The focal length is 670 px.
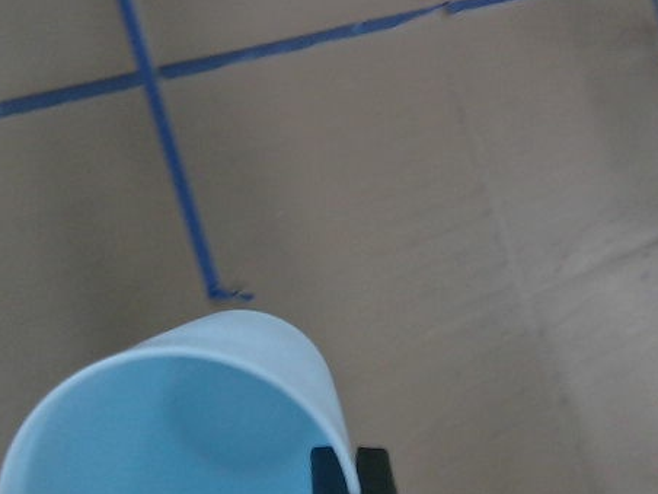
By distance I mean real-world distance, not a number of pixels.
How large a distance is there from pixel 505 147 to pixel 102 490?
18.29 inches

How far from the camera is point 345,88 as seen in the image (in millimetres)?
516

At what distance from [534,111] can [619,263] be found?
15.3 centimetres

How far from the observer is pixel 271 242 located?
0.477m

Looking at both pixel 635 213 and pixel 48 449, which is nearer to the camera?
pixel 48 449

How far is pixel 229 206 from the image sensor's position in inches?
18.44

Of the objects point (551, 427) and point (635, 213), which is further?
point (635, 213)

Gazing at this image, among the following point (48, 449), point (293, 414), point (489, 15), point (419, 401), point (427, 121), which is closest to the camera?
point (48, 449)

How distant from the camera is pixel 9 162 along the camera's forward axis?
416mm

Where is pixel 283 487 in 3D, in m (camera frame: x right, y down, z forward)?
(-0.014, 0.073, 0.205)

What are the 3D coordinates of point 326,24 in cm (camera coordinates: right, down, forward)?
(-0.2, -17.1, 51.8)

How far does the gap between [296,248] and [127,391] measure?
29.3cm

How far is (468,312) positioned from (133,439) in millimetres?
376

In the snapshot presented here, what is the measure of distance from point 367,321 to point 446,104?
19.0 cm

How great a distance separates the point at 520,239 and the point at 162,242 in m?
0.292

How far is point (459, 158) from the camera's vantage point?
548 mm

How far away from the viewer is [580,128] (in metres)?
0.603

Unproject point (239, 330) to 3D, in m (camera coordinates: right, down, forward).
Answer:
(-0.025, 0.023, 0.187)

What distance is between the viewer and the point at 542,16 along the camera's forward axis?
602 mm

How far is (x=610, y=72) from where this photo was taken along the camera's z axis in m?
0.626

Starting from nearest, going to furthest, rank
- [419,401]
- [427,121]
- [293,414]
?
1. [293,414]
2. [419,401]
3. [427,121]

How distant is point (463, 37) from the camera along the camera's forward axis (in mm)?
566
